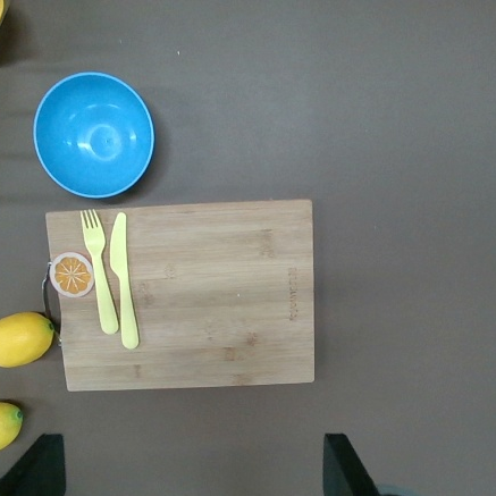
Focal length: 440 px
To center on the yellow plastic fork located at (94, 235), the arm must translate left.
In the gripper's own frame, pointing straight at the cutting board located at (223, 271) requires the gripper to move up.
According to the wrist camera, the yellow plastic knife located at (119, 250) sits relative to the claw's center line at 62 mm up.
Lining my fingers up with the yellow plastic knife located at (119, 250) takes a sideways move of 118 mm left.
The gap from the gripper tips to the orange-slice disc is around 433 mm.
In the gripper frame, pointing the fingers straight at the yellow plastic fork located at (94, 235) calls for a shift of 148 mm left and 80 mm up.
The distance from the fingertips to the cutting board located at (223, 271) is 395 mm.
